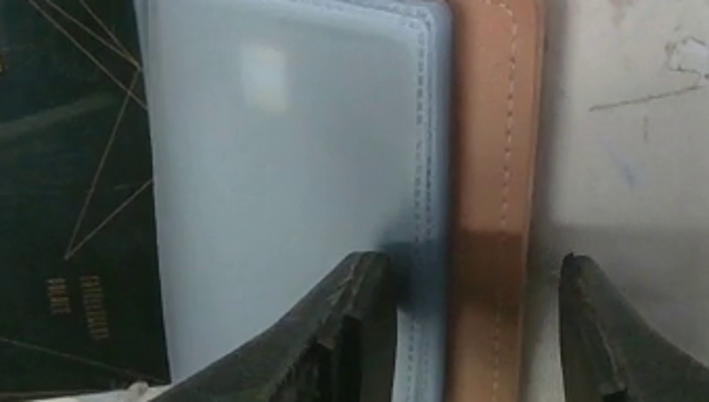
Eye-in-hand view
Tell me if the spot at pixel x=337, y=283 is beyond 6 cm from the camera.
yes

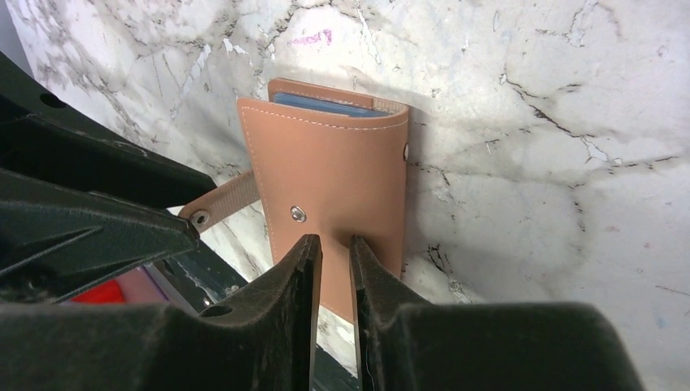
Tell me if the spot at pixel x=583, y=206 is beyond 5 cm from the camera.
yes

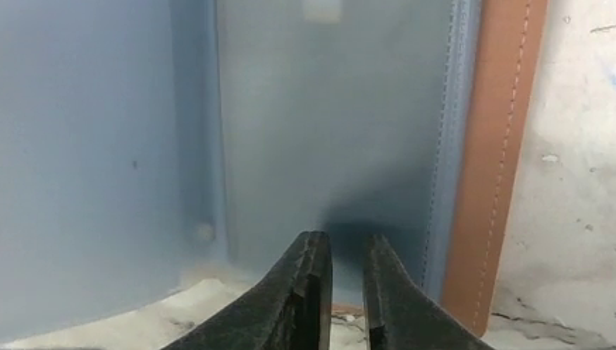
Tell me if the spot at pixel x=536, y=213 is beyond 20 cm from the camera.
no

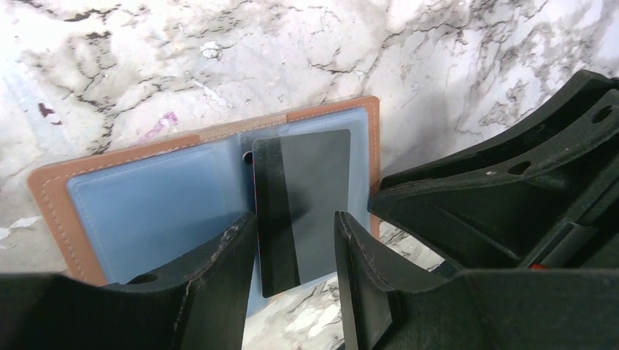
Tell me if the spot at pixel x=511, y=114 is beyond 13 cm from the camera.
yes

